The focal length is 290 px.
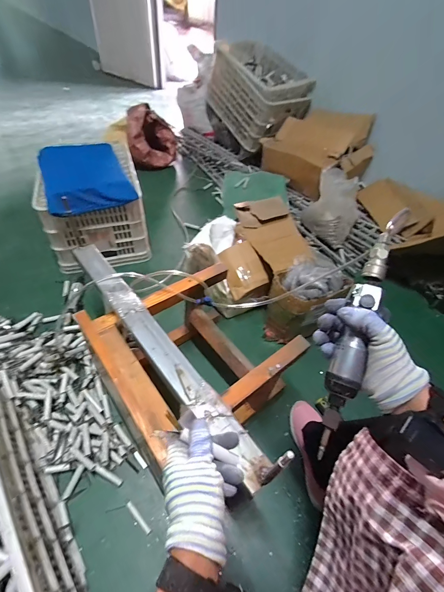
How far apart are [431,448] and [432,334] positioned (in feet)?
3.214

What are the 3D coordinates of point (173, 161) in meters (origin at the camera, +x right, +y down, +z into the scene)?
(-0.298, -0.830, 1.809)

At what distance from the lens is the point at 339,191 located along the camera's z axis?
1263mm

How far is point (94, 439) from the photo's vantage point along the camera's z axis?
72.6cm

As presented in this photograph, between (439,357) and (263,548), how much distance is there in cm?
89.1

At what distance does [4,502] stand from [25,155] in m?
1.994

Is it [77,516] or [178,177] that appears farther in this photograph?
[178,177]

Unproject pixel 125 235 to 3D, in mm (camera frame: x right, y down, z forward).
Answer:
(-367, -232, 1124)

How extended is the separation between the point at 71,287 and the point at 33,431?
49.4 centimetres

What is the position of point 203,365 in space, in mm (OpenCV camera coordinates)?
(-59, 218, 929)

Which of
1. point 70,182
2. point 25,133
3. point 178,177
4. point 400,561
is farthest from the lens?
point 25,133

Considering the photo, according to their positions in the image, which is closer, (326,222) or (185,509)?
(185,509)

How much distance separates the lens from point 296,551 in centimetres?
64.4

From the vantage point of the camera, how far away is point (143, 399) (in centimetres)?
55.6

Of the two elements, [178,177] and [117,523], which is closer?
[117,523]

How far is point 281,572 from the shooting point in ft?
2.046

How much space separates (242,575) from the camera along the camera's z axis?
613 millimetres

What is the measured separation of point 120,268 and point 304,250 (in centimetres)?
70.2

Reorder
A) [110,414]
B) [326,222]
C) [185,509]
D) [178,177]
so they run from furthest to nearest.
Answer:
1. [178,177]
2. [326,222]
3. [110,414]
4. [185,509]

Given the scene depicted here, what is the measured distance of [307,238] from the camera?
136.5 cm

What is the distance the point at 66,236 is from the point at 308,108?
4.366ft

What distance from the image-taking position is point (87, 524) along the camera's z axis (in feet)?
2.099

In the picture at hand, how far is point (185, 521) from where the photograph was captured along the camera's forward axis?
0.934ft
